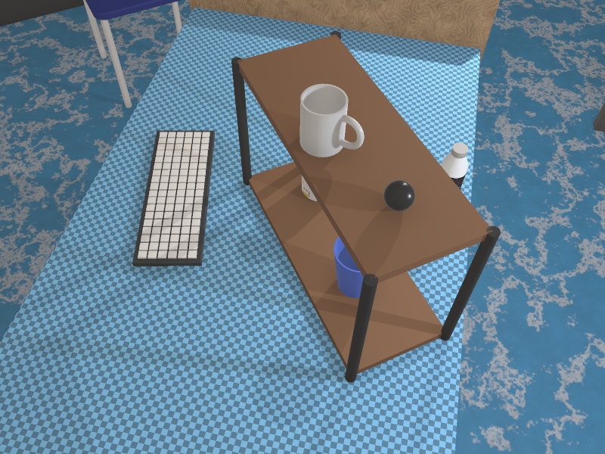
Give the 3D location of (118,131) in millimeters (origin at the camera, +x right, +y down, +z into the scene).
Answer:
(-773, -402, 2465)

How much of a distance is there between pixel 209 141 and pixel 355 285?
50.5 cm

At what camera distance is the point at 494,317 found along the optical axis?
1.97 metres

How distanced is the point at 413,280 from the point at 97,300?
588 millimetres

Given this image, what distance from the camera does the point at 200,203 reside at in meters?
1.20

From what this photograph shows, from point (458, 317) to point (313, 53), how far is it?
1.682ft

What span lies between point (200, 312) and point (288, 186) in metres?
0.33

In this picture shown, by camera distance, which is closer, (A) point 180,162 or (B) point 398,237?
(B) point 398,237

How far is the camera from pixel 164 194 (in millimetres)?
1210

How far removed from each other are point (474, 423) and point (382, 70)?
41.88 inches

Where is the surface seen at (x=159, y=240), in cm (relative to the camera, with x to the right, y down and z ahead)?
(-27.8, 2.6, 114.4)

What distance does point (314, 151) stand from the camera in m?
0.87

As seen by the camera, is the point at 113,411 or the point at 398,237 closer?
the point at 398,237

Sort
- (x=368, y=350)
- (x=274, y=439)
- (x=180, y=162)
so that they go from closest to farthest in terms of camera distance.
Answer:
(x=274, y=439), (x=368, y=350), (x=180, y=162)

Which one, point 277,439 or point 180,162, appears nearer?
point 277,439

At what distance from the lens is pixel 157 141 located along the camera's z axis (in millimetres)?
1303

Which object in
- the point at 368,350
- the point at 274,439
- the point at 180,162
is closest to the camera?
the point at 274,439

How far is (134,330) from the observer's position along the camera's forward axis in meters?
1.04

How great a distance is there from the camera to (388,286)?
1.09m

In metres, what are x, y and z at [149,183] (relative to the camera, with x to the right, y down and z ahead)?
(-0.321, -0.091, 1.230)

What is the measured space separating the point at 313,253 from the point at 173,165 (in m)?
0.37

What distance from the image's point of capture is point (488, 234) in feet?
2.60

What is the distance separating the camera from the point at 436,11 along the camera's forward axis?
1490 millimetres
